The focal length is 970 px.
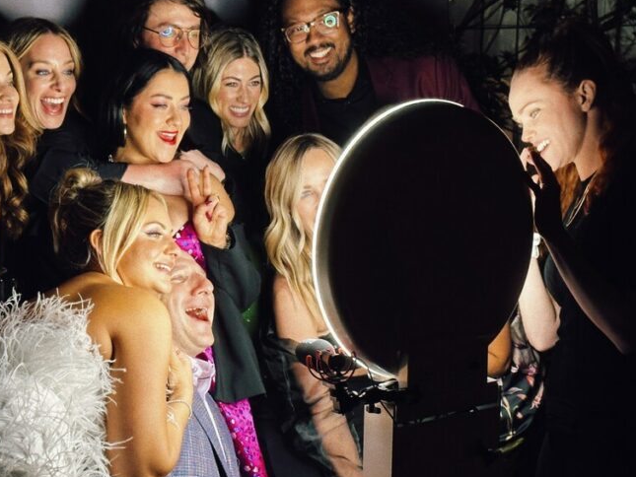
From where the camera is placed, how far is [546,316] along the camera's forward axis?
3.05m

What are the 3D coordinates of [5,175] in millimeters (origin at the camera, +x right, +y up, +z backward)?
(-682, 137, -2093)

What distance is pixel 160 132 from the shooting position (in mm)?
2374

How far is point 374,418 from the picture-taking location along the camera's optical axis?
1765 millimetres

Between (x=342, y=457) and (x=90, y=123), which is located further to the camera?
(x=342, y=457)

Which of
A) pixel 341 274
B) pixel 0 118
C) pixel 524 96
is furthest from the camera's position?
pixel 524 96

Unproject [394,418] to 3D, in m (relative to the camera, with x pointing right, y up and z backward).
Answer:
(0.14, -0.32, -1.74)

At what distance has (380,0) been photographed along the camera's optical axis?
2895 mm

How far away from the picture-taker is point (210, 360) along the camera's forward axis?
8.19ft

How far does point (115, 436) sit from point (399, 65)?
4.84 feet

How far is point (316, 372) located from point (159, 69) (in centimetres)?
82

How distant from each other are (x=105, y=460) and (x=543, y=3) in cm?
262

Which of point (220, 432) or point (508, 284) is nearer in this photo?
point (508, 284)

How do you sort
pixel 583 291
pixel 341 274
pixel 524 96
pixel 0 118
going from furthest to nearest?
pixel 524 96 → pixel 583 291 → pixel 0 118 → pixel 341 274

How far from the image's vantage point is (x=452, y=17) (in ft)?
11.8

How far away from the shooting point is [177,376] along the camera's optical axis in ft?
7.54

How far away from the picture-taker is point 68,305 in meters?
2.11

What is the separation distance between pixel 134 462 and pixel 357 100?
1.31 meters

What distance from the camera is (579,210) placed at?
2.93 meters

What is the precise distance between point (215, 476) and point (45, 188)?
2.61ft

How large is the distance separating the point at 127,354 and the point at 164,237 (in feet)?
1.04

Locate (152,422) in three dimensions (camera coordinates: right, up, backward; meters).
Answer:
(-0.37, -0.41, -2.13)

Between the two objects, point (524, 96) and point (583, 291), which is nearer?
point (583, 291)
